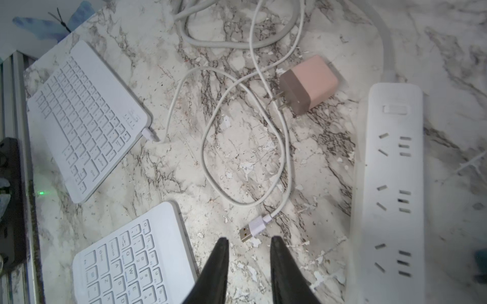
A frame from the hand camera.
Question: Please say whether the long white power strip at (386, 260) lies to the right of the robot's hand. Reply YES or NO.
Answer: YES

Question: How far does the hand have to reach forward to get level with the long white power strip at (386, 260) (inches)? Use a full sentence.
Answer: The remaining forward travel before the fingers are even with the long white power strip at (386, 260) is 0.7 inches.

